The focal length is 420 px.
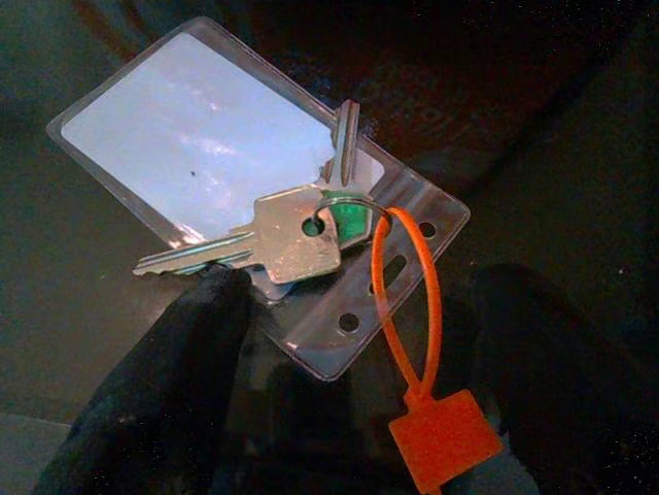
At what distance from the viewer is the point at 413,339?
0.362 ft

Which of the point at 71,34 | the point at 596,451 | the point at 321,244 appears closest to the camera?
the point at 596,451

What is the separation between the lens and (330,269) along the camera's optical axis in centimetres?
10.6

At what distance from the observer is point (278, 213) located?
0.364 feet

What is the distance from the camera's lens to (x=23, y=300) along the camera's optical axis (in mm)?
115

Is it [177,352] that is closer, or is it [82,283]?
[177,352]

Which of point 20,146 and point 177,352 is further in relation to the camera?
point 20,146

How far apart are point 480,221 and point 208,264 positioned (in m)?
0.08

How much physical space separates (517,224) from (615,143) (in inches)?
1.84

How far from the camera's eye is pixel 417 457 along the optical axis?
85 mm

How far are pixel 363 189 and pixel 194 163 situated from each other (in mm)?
53

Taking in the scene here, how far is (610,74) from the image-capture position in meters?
0.15

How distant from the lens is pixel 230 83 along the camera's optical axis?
0.14 m

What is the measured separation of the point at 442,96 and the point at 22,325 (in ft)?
0.48

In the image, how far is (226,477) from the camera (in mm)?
101

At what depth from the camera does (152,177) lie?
0.417 feet

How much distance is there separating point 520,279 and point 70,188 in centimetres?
12.9

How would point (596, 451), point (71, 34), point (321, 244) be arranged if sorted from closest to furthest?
point (596, 451)
point (321, 244)
point (71, 34)

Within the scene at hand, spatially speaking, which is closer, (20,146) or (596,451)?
(596,451)

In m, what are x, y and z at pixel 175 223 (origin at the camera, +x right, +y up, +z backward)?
(-0.045, 0.006, -0.122)

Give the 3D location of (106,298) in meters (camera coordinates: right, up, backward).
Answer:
(-0.062, -0.015, -0.116)

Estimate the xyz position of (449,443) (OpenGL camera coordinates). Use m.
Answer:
(0.025, -0.041, -0.085)

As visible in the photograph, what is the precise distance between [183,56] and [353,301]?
104mm
